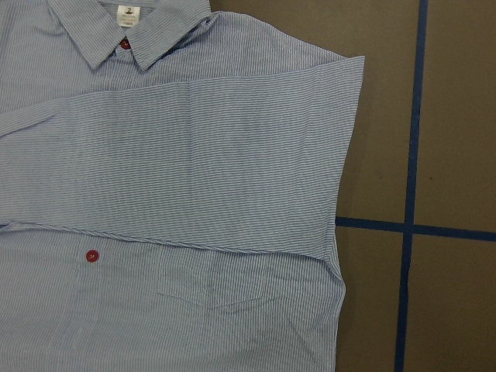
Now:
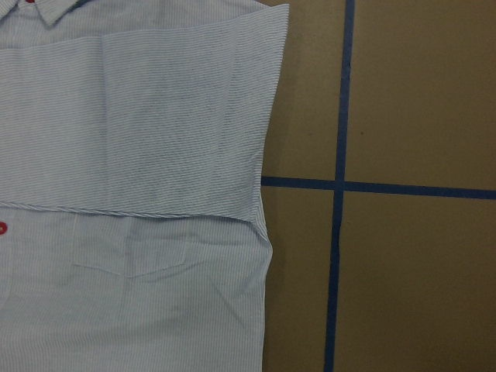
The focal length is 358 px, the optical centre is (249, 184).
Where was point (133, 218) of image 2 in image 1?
[214, 251]
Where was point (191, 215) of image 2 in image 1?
[268, 251]
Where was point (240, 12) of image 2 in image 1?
[317, 61]
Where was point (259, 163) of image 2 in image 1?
[334, 204]
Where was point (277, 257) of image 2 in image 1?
[349, 296]
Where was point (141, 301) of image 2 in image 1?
[219, 331]
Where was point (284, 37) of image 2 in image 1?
[359, 87]
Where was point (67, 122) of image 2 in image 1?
[156, 160]
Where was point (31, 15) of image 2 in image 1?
[126, 61]
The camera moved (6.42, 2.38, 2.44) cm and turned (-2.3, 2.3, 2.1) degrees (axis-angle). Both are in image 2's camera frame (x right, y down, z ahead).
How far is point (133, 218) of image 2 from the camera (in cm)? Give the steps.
In image 1: (214, 251)
Lens distortion: small
With the camera's turn undone = (214, 251) rotated by (2.3, -2.3, -2.1) degrees = (202, 238)
Shift in x = 202 - 133 = 69 px
Pixels from centre = 202 - 249 = -47 px
Depth = (focal length × move right - pixels from centre × move ahead) / shift = (358 × 6.42 - (-47) × 2.44) / 69 = (2298.36 - (-114.68)) / 69 = 2413.04 / 69 = 35.0 cm
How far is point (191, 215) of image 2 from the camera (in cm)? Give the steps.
In image 1: (268, 251)
Lens distortion: small
With the camera's turn undone = (268, 251) rotated by (2.3, -2.3, -2.1) degrees = (256, 236)
Shift in x = 256 - 191 = 65 px
Pixels from centre = 256 - 249 = 7 px
Depth = (focal length × move right - pixels from centre × move ahead) / shift = (358 × 6.42 - 7 × 2.44) / 65 = (2298.36 - 17.08) / 65 = 2281.28 / 65 = 35.1 cm
